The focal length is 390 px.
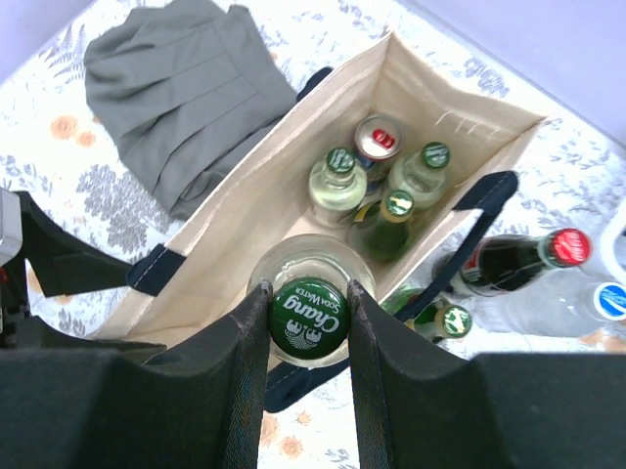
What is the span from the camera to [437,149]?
1.183ft

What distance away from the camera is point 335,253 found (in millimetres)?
163

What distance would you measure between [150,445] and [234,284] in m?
0.461

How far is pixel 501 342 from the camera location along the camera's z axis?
48.9 centimetres

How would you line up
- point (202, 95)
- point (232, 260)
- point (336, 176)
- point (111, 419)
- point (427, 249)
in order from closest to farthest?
point (111, 419) < point (427, 249) < point (336, 176) < point (232, 260) < point (202, 95)

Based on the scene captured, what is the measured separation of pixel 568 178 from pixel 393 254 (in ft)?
1.008

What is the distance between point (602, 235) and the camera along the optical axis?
41.1cm

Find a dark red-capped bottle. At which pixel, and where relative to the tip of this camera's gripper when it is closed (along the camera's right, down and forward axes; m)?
(509, 262), offset (0.169, 0.001, 0.178)

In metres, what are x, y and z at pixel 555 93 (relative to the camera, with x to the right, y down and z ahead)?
(0.357, -0.215, 0.560)

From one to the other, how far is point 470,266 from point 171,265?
10.97 inches

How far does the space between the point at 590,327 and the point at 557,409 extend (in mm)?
372

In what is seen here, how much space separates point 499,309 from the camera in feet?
1.389

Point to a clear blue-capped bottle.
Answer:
(587, 305)

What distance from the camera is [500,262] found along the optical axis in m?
0.337

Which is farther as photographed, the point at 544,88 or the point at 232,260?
the point at 544,88

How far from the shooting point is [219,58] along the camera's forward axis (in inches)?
20.82

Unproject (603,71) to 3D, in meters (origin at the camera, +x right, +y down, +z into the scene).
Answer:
(0.379, -0.218, 0.495)

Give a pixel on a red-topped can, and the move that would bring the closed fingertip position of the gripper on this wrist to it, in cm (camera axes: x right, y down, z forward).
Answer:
[378,138], offset (6.9, -12.5, 25.4)

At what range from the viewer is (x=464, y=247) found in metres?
0.308

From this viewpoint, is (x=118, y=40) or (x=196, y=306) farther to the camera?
(x=118, y=40)
